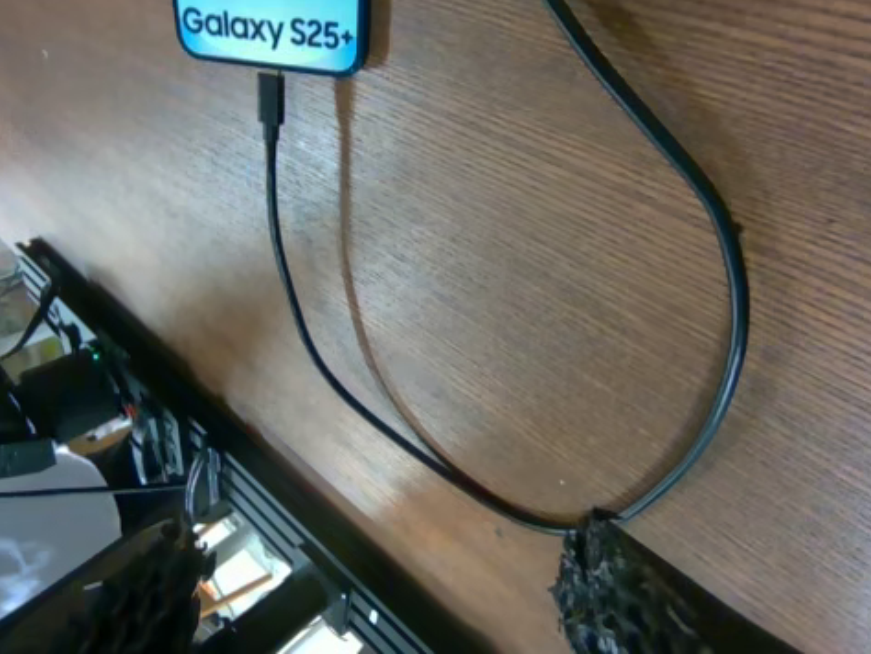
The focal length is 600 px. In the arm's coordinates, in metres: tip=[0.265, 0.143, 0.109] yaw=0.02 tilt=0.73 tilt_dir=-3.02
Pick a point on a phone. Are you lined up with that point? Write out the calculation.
Phone: pixel (269, 30)
Going straight down, the gripper lands at: (666, 294)
Gap right in the image: about -0.159 m
Gap up in the image: about 0.066 m
Image right, in the arm's axes = (cos(yaw), sin(yaw)) = (cos(0.02), sin(0.02)) = (1.000, 0.020)
Image up, in the arm's axes = (-sin(yaw), cos(yaw)) = (-0.020, 1.000)
Move = gap right * image right + gap up * image up = -0.159 * (1.000, 0.020) + 0.066 * (-0.020, 1.000) = (-0.160, 0.063) m
New position = tip + move = (0.265, 0.143) + (-0.160, 0.063) = (0.105, 0.206) m
Length of the move = sqrt((-0.160)^2 + 0.063^2) = 0.172 m
Lined up (within 0.02 m)? 0.172 >= 0.02, so no
